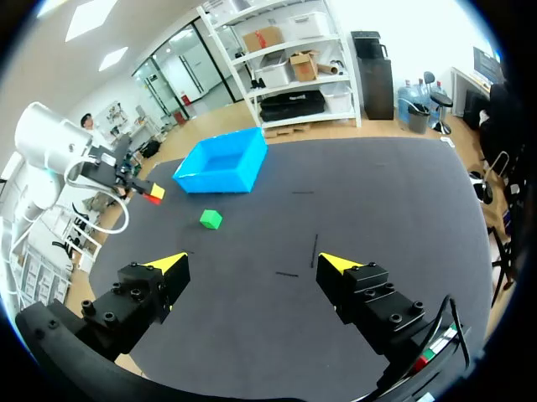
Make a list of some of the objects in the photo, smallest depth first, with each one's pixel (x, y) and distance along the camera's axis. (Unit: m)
green cube: [212, 219], 0.356 m
blue plastic box: [231, 162], 0.515 m
cardboard box: [304, 64], 1.194 m
white metal shelf: [322, 79], 1.260 m
white plastic bin: [275, 69], 1.317 m
white plastic bin: [337, 96], 1.363 m
white metal shelf: [325, 115], 1.569 m
black case: [291, 105], 1.677 m

